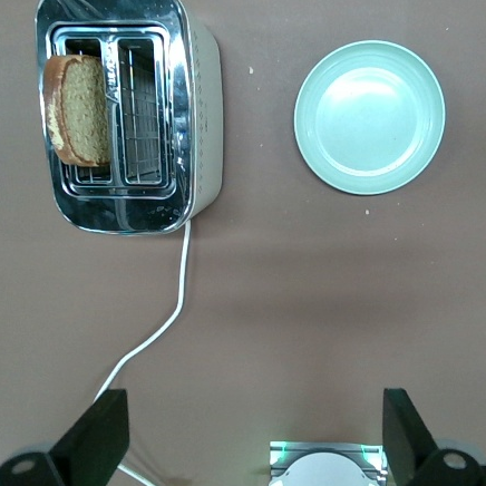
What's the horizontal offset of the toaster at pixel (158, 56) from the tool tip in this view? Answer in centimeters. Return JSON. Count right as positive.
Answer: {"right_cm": -11.0}
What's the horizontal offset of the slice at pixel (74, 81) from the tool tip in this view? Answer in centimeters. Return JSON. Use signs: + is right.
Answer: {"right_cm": -18.5}
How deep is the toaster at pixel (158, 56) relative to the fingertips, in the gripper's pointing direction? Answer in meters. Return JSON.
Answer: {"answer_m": 0.266}
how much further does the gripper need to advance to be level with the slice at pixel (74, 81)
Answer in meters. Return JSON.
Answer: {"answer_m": 0.250}
